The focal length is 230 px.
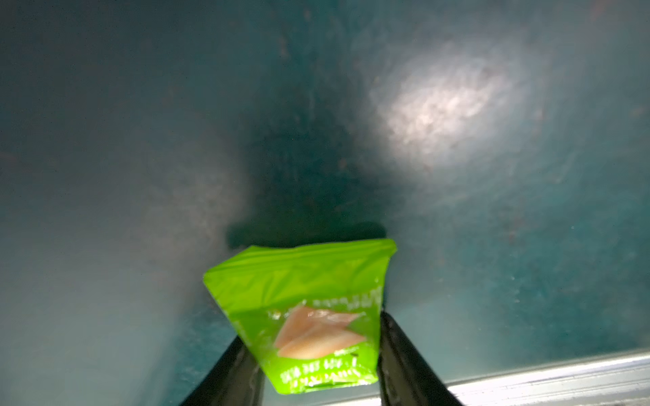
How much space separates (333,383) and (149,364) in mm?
104

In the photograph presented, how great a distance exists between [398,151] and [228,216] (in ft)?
0.151

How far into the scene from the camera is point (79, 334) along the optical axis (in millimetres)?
99

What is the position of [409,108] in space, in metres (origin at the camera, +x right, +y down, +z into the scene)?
(0.018, -0.017, 0.046)

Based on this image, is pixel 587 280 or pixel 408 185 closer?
pixel 408 185

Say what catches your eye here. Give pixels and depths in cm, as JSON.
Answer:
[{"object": "packet", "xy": [309, 317], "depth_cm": 6.4}]

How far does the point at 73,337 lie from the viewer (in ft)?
0.329

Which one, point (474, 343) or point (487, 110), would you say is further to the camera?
point (474, 343)

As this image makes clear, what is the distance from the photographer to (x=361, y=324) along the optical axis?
0.222ft

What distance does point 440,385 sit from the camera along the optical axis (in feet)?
0.207

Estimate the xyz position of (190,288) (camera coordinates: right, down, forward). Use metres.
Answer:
(-0.046, 0.031, 0.080)

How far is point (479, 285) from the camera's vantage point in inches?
3.27

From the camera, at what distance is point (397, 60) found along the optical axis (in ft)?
0.136

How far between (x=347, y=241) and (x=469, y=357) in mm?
112

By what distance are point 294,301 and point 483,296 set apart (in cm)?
7.5

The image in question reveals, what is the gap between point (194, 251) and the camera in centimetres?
6.9

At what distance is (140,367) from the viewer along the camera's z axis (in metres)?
0.120

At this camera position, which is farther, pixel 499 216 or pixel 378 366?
pixel 378 366
